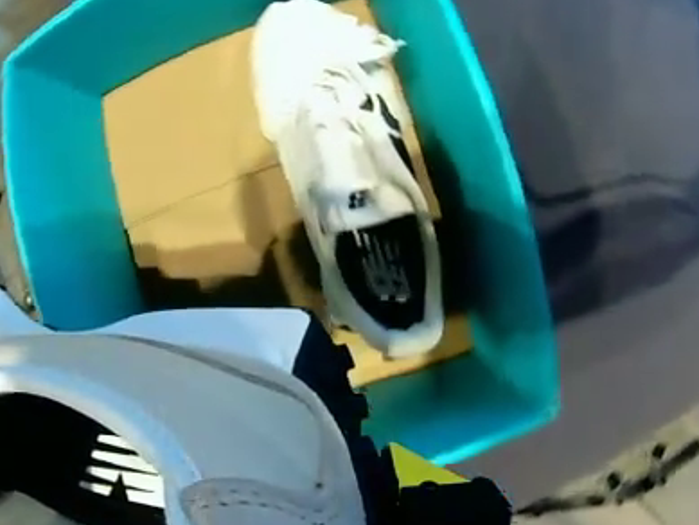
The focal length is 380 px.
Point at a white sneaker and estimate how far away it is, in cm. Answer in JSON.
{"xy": [362, 202], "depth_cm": 21.0}
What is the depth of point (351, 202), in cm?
20.9
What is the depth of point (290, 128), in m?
0.224
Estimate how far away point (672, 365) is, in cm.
36.8
